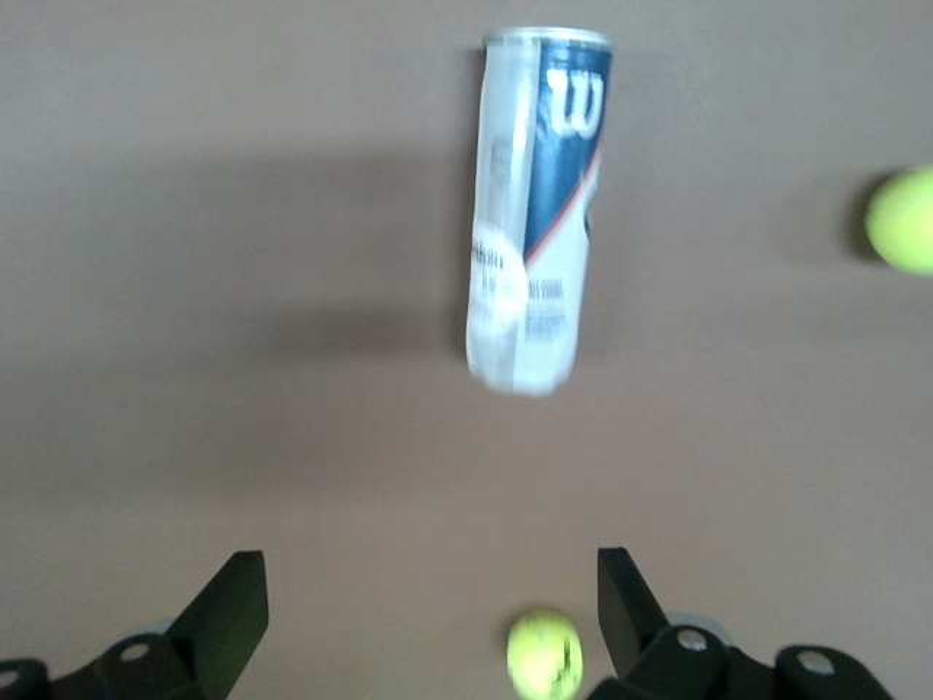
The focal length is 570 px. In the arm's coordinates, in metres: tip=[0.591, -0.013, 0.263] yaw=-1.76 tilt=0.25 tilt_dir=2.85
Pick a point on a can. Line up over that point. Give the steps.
Can: pixel (545, 79)
Where the gripper would land: (460, 303)
Offset right in the picture ≈ 0.049 m
Offset up in the picture ≈ 0.142 m
Picture right, in the arm's axes = (cos(yaw), sin(yaw)) = (cos(-1.76), sin(-1.76)) = (-0.188, -0.982)
Picture up, in the arm's axes = (-sin(yaw), cos(yaw)) = (0.982, -0.188)
Move = offset right · picture right + offset up · picture up = 0.049 · (-0.188, -0.982) + 0.142 · (0.982, -0.188) = (0.130, -0.075) m
Goal = tip + move = (0.591, -0.013) + (0.130, -0.075) = (0.721, -0.088) m
Length of the move = √(0.130² + (-0.075)²) = 0.150 m
Lined up before moving (within 0.02 m)? 0.150 ≥ 0.02, so no
